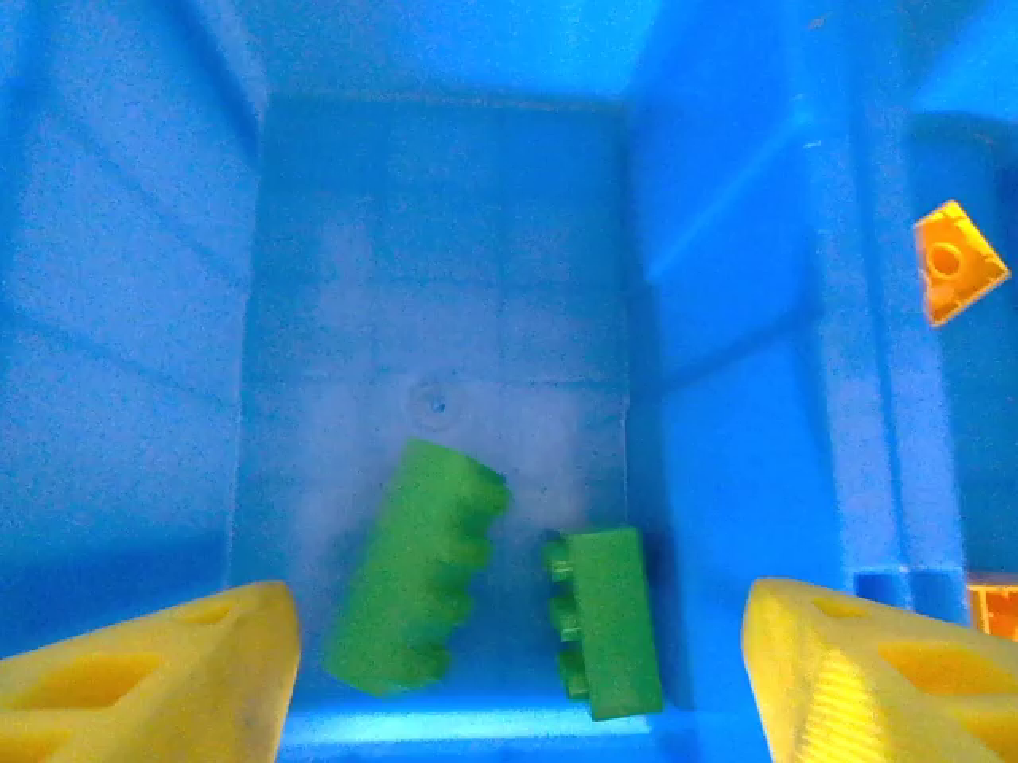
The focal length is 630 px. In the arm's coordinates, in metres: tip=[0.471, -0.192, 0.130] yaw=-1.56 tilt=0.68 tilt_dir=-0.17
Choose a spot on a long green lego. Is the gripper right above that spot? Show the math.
Long green lego: at (407, 600)
Going straight down, the gripper lands at: (477, 572)
Offset right in the picture ≈ -0.019 m
Offset up in the picture ≈ -0.006 m
Picture right, in the arm's axes = (cos(yaw), sin(yaw)) = (cos(-1.56), sin(-1.56)) = (0.011, -1.000)
Picture up, in the arm's axes = (-sin(yaw), cos(yaw)) = (1.000, 0.011)
Move = offset right × picture right + offset up × picture up = -0.019 × (0.011, -1.000) + (-0.006) × (1.000, 0.011) = (-0.006, 0.019) m
Goal = tip + move = (0.471, -0.192) + (-0.006, 0.019) = (0.465, -0.173) m
Distance to move = √((-0.006)² + 0.019²) = 0.01992 m
Lined up (within 0.02 m)? 0.01992 < 0.02, so yes
